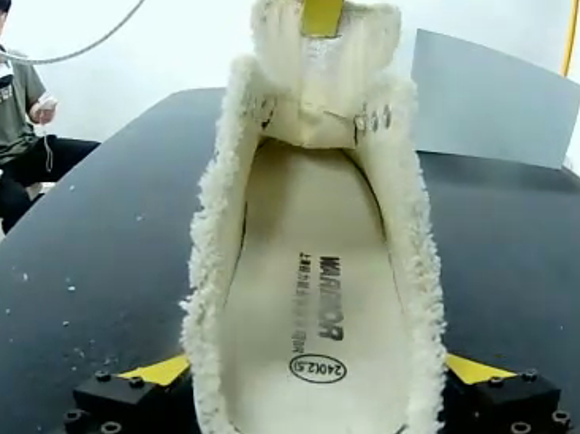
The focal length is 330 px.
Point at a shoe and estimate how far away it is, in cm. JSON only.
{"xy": [314, 306], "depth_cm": 11.3}
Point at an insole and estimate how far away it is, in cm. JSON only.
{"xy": [314, 358], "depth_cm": 9.5}
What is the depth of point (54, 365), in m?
0.103
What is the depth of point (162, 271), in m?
0.162
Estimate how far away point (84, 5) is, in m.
0.971
